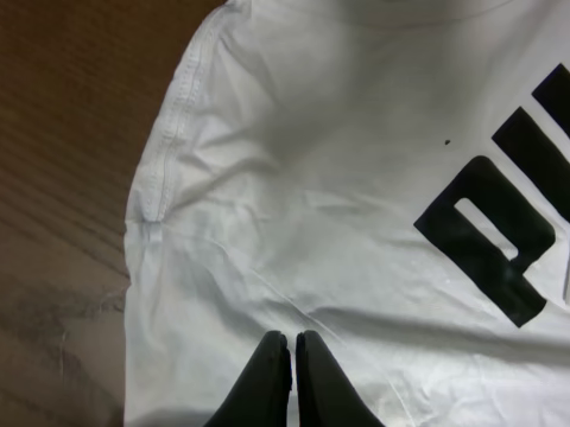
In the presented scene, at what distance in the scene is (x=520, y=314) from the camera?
19.5cm

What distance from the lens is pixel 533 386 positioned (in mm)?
197

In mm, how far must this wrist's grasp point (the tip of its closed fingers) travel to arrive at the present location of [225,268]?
96

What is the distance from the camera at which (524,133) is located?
0.617ft

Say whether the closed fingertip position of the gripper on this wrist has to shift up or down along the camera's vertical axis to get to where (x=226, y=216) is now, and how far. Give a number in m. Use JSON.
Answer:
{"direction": "up", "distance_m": 0.033}

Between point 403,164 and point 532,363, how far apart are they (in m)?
0.125

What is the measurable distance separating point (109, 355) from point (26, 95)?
0.128 metres

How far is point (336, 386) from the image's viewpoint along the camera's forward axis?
66 mm

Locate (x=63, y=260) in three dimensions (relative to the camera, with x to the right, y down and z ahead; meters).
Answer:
(-0.105, 0.022, 0.184)

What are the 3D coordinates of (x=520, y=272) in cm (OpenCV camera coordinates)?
(12.1, 3.0, 19.4)

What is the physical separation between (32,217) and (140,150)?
0.060 metres

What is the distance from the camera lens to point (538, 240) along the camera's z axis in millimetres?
192

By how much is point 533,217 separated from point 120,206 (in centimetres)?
20.4

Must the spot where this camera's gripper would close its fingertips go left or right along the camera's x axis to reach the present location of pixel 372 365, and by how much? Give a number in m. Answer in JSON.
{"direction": "right", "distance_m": 0.044}

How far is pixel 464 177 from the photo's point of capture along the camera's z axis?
0.188 metres

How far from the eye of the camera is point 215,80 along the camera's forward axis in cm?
17.5

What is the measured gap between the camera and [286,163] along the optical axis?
0.184 metres

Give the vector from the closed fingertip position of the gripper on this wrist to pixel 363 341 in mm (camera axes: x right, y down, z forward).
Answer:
(39, 31, 100)

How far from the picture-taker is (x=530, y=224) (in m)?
0.192

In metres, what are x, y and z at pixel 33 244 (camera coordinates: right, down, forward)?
(-0.118, 0.015, 0.183)

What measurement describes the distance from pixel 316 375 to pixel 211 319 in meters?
0.125
